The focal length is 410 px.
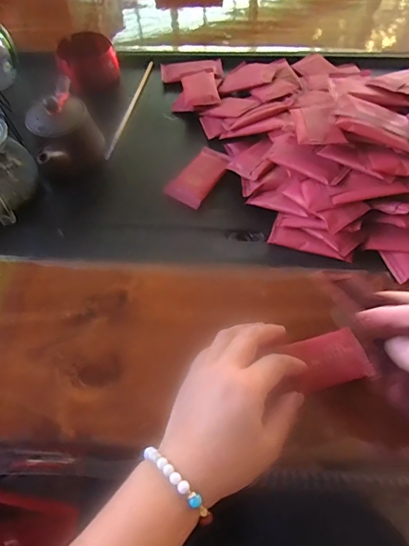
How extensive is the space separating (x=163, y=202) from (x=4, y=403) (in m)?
0.273

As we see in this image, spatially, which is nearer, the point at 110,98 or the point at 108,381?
the point at 108,381

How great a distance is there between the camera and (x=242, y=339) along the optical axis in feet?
1.075

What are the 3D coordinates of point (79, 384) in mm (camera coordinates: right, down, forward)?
(-114, 102, 370)

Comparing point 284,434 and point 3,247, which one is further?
point 3,247

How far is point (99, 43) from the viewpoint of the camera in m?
0.596

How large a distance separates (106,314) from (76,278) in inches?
2.19

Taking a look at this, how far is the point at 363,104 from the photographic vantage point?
1.345ft

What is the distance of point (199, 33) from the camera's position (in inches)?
25.47

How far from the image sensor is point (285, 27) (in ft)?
2.183

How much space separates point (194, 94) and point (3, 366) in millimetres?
423

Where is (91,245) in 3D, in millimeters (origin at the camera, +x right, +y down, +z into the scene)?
(-129, -32, 463)

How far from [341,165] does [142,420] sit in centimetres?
31.9

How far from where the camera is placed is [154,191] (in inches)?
20.02

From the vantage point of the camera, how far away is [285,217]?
0.453 meters

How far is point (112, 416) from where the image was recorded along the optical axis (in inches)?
14.02

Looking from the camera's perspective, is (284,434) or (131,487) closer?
(131,487)

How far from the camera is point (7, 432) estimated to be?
351mm

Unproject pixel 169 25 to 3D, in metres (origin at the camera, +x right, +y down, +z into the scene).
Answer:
(-0.055, -0.391, 0.642)

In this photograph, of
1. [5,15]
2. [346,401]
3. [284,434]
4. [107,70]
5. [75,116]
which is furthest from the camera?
[5,15]

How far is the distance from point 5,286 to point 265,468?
313mm

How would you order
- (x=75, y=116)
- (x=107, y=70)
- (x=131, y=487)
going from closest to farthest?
1. (x=131, y=487)
2. (x=75, y=116)
3. (x=107, y=70)

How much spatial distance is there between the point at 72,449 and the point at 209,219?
0.911ft
